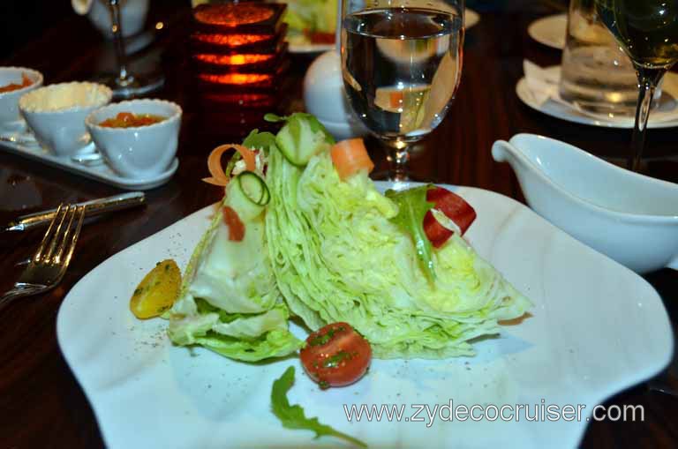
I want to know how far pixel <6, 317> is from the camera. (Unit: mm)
514 millimeters
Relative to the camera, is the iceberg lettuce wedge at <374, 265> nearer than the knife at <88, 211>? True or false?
True
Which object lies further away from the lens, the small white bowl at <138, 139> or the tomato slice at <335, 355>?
The small white bowl
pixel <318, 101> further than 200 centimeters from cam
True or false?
False
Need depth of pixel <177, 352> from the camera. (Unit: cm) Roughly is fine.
47 centimeters
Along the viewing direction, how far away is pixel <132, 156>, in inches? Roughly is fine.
24 inches
